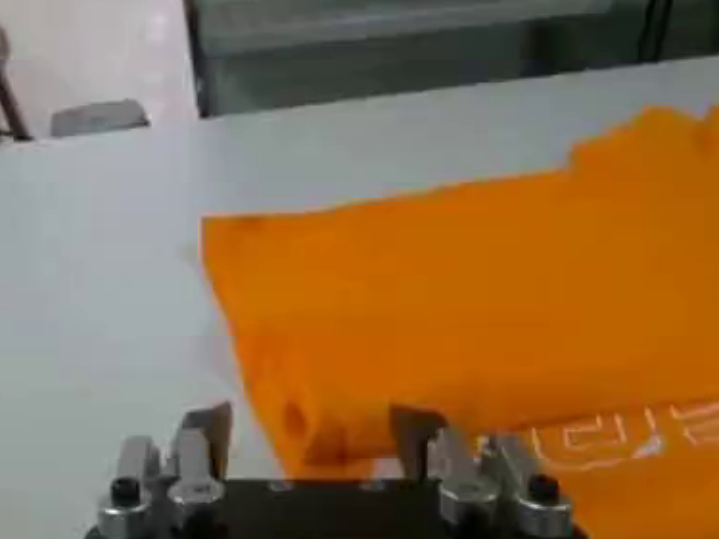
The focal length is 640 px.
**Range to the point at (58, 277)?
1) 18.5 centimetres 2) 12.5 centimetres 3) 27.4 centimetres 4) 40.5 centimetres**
4)

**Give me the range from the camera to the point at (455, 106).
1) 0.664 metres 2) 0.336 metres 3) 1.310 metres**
1)

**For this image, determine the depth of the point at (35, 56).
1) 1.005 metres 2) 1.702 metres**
2)

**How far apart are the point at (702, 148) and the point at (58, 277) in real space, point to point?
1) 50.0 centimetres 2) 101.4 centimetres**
1)

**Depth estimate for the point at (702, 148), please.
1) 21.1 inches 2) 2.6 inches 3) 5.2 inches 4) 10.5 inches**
1)

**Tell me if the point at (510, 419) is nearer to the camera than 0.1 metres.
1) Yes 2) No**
2)

